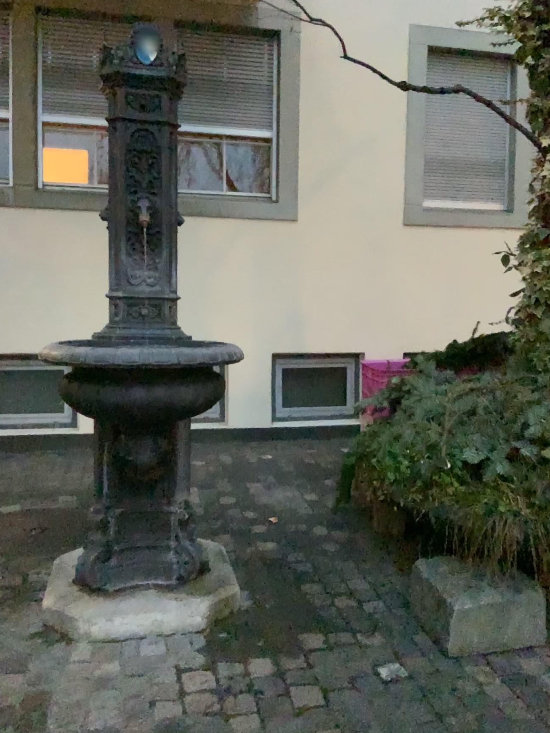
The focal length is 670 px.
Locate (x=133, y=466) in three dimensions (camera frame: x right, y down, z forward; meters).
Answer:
(-0.48, 0.34, 2.29)

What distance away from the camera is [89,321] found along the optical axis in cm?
487

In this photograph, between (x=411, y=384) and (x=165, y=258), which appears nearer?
(x=165, y=258)

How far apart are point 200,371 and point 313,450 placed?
9.52 feet

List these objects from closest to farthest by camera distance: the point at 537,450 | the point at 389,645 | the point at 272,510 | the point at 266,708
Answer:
1. the point at 266,708
2. the point at 389,645
3. the point at 537,450
4. the point at 272,510

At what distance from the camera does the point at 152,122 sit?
2.50 metres

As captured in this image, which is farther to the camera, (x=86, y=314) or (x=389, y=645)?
(x=86, y=314)

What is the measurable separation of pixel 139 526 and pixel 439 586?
3.69 ft

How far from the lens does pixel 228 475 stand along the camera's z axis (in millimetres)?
4202

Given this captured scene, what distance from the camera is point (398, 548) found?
313 centimetres

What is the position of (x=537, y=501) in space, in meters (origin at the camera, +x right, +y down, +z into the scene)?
(0.92, 0.47, 2.36)

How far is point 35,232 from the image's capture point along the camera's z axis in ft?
15.6

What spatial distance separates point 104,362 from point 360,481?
5.36ft

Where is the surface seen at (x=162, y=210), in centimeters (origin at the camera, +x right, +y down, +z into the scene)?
(-42, -58, 249)

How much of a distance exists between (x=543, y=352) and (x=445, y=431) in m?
0.59

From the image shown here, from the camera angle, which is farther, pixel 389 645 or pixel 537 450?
pixel 537 450

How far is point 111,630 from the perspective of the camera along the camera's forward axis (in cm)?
234

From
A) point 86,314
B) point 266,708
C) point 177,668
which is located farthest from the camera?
point 86,314

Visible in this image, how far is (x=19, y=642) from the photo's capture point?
7.56 feet

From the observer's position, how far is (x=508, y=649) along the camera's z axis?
2.31 m

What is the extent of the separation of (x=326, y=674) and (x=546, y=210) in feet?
7.42

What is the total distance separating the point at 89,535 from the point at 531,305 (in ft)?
7.25

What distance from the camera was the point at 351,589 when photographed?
276 centimetres
